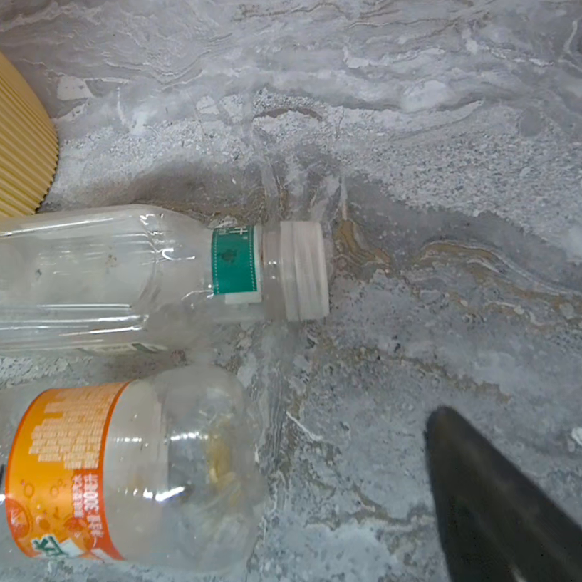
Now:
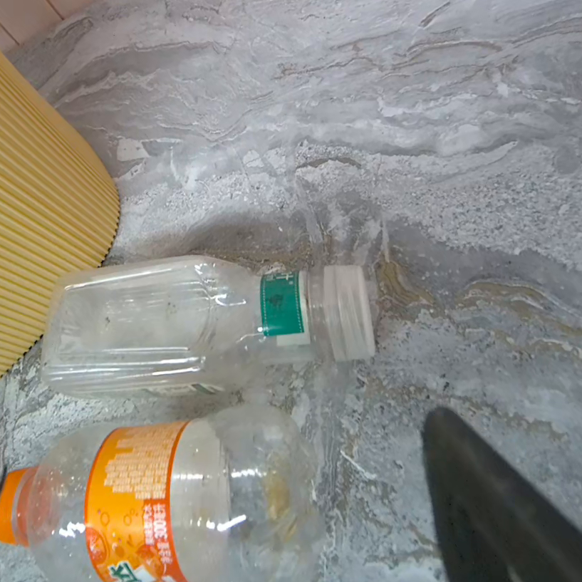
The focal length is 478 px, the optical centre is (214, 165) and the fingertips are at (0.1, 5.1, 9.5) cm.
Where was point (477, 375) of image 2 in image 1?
[429, 337]
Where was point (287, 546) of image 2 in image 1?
[228, 513]
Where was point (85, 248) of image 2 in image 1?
[15, 193]
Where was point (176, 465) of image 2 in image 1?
[111, 431]
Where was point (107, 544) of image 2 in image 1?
[30, 517]
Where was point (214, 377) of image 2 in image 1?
[157, 336]
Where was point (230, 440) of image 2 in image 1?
[172, 404]
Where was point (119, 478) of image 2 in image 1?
[46, 446]
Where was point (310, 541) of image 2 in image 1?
[252, 505]
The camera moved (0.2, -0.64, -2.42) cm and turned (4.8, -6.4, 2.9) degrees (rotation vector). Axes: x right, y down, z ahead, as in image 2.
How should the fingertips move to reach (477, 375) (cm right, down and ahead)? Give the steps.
Match in image 1: (429, 337)
Lens distortion: small
Corrected for the turn = (429, 337) rotated by (-4.8, 6.4, -2.9) degrees = (517, 382)
Disparity in x = 517 − 477 = 40 px
Pixels from centre = 517 − 214 = 303 px
Depth = (focal length × move right − pixels from centre × move ahead) ÷ disparity = (478 × 0.2 − 303 × (-2.42)) ÷ 40 = (95.6 − (-733.26)) ÷ 40 = 828.86 ÷ 40 = 20.7 cm
Right of the camera ≈ 11.5 cm
Down from the camera ≈ 8.5 cm
Offset = (right, down, depth) − fingertips = (11.5, 8.5, 20.7) − (0.1, 5.1, 9.5) = (11.4, 3.4, 11.2) cm
Would closing now pinch that exact spot? no
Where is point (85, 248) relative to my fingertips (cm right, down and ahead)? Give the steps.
Match in image 1: (15, 193)
Lens distortion: small
Corrected for the turn = (15, 193) rotated by (-4.8, 6.4, -2.9) degrees = (76, 240)
Disparity in x = 76 − 85 = -9 px, too small to triangulate
Estimated depth ≈ 32.3 cm
Right of the camera ≈ -8.7 cm
Down from the camera ≈ 5.3 cm
Offset = (right, down, depth) − fingertips = (-8.7, 5.3, 32.3) − (0.1, 5.1, 9.5) = (-8.8, 0.2, 22.8) cm
Would closing now pinch that exact spot? no
